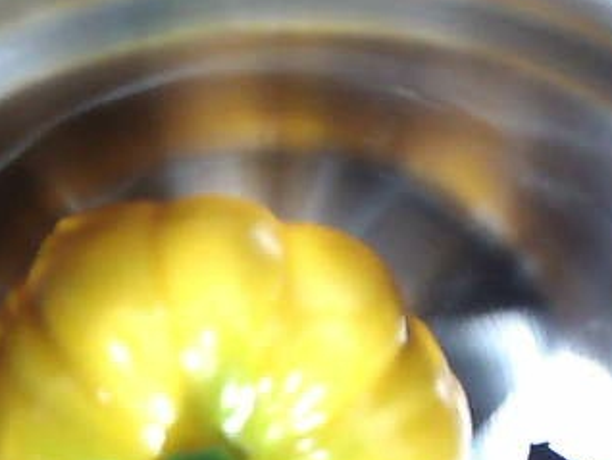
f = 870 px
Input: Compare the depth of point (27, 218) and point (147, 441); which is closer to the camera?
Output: Looks like point (147, 441).
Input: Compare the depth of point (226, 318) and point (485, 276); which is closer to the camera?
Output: Looks like point (226, 318).
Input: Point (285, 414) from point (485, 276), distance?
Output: Around 6.2cm, point to point.
